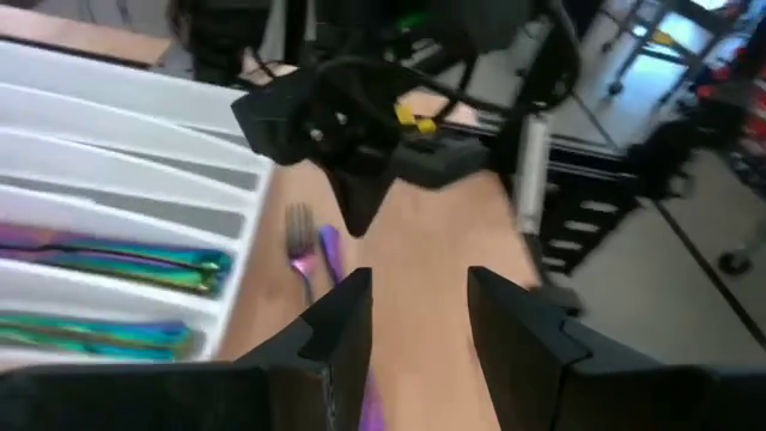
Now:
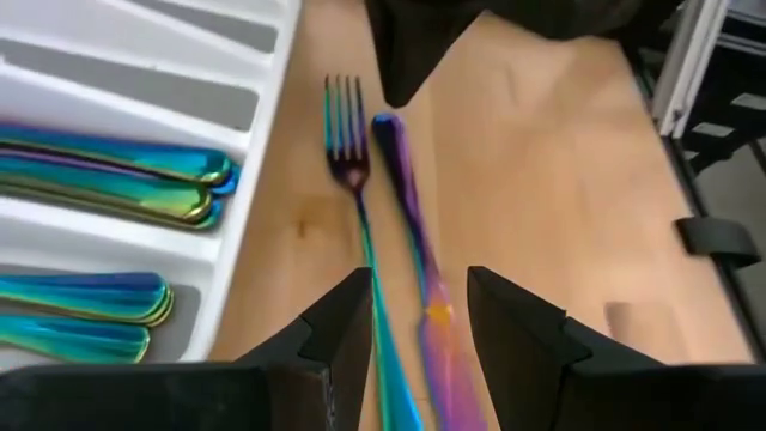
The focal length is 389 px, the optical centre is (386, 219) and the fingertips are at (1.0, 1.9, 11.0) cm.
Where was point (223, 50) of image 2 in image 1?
[222, 190]
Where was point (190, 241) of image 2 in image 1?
[201, 302]
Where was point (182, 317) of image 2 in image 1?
[194, 349]
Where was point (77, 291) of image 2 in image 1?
[128, 329]
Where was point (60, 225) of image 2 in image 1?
[119, 290]
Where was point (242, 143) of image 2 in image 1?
[234, 245]
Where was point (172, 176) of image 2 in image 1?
[190, 266]
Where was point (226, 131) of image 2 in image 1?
[224, 238]
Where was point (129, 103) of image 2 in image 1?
[163, 222]
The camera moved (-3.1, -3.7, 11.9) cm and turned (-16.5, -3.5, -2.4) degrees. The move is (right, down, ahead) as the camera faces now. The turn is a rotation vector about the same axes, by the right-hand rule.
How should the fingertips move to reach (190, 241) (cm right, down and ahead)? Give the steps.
Same point in image 1: (201, 302)
Lens distortion: small
Without the rotation = (201, 302) rotated by (16.5, 3.5, 2.4) degrees = (231, 181)
Disparity in y = 181 - 241 = -60 px
Pixels from centre = 181 - 219 = -38 px
Depth = (focal length · move down - pixels from centre · move ahead) / disparity = (389 · (-3.7) - (-38) · 11.9) / (-60) = (-1439.3 - (-452.2)) / (-60) = -987.1 / (-60) = 16.5 cm
Right of the camera = (x - centre x) · depth / focal length = (190 - 386) · 16.5 / 389 = -8.3 cm
Down from the camera = (y - centre y) · depth / focal length = (241 - 219) · 16.5 / 389 = 0.9 cm
Offset = (right, down, depth) - fingertips = (-8.3, 0.9, 16.5) - (1.0, 1.9, 11.0) = (-9.3, -1.0, 5.5) cm
Between the fingers? no
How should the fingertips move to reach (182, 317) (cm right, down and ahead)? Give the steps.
Same point in image 1: (194, 349)
Lens distortion: small
Without the rotation = (194, 349) rotated by (16.5, 3.5, 2.4) degrees = (228, 224)
Disparity in y = 224 - 317 = -93 px
Pixels from centre = 224 - 219 = 5 px
Depth = (focal length · move down - pixels from centre · move ahead) / disparity = (389 · (-3.7) - 5 · 11.9) / (-93) = (-1439.3 - 59.5) / (-93) = -1498.8 / (-93) = 16.1 cm
Right of the camera = (x - centre x) · depth / focal length = (182 - 386) · 16.1 / 389 = -8.4 cm
Down from the camera = (y - centre y) · depth / focal length = (317 - 219) · 16.1 / 389 = 4.1 cm
Offset = (right, down, depth) - fingertips = (-8.4, 4.1, 16.1) - (1.0, 1.9, 11.0) = (-9.4, 2.2, 5.1) cm
Between the fingers? no
